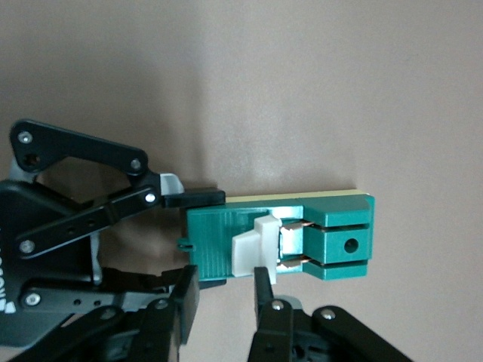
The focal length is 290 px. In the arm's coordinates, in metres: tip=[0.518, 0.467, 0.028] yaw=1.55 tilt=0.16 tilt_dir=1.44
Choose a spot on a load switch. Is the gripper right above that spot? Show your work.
Load switch: at (215, 237)
Where the gripper would land: (222, 280)
Error right in the image ≈ -0.004 m
Error up in the image ≈ 0.026 m
Image right, in the arm's axes = (cos(yaw), sin(yaw)) = (cos(1.55), sin(1.55)) = (0.021, 1.000)
Image up, in the arm's axes = (-sin(yaw), cos(yaw)) = (-1.000, 0.021)
Move = error right · image right + error up · image up = -0.004 · (0.021, 1.000) + 0.026 · (-1.000, 0.021) = (-0.026, -0.003) m
Goal = tip + move = (0.518, 0.467) + (-0.026, -0.003) = (0.492, 0.464) m
Distance to move = √((-0.026)² + (-0.003)²) = 0.026 m
Lined up (within 0.02 m)? 0.026 ≥ 0.02, so no
